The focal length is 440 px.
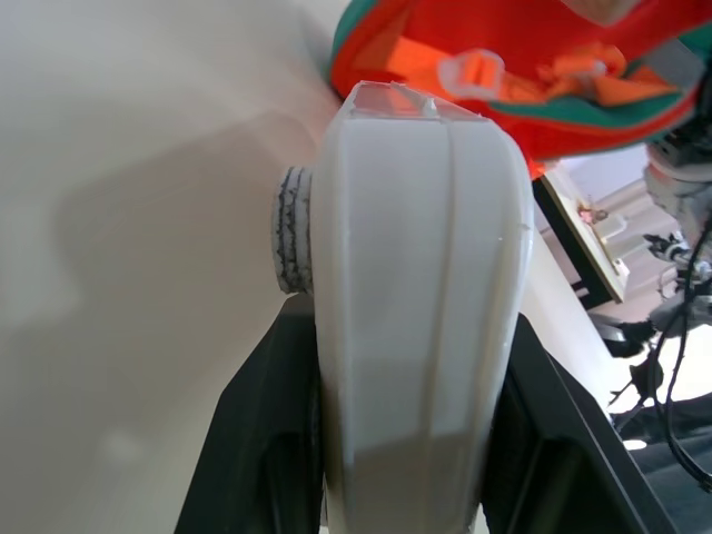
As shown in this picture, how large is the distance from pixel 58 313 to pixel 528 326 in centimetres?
11.2

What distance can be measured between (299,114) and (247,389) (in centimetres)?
19.9

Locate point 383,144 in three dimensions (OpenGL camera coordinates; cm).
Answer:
(0.4, 1.7, -6.1)

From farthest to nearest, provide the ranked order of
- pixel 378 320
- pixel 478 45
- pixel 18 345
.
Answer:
pixel 478 45 > pixel 18 345 > pixel 378 320

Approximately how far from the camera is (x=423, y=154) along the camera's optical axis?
60 mm

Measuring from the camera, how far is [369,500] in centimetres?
6.6

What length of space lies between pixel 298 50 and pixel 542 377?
25.4cm

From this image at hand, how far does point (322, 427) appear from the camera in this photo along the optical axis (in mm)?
65

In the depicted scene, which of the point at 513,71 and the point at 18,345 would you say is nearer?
the point at 18,345

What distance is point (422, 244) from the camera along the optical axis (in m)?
0.06

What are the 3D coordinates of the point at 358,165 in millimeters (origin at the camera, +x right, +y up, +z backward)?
(0, 14, -60)

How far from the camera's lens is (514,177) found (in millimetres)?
60

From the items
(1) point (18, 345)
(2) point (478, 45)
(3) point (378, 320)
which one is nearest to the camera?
(3) point (378, 320)

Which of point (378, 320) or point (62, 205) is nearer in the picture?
point (378, 320)

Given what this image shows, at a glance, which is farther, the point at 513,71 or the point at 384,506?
the point at 513,71

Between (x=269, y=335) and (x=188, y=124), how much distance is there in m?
0.13

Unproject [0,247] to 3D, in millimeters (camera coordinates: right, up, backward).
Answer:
(-89, 5, -108)

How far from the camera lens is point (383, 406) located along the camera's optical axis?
6.0 cm

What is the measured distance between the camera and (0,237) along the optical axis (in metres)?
0.11

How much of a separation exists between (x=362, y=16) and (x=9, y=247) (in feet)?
0.65

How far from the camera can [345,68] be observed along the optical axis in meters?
0.26

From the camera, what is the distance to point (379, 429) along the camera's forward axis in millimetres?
61
